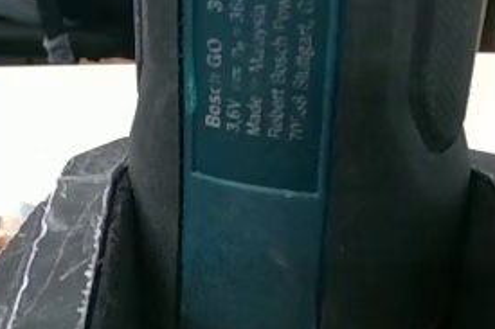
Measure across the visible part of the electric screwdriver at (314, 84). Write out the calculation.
Real size ≈ 3.2 cm
Opposite edges: (139, 84), (468, 84)
Size in the image = 468 - 139 = 329 px
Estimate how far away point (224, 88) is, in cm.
6.4
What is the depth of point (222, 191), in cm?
6.8
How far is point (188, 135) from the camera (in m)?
0.067
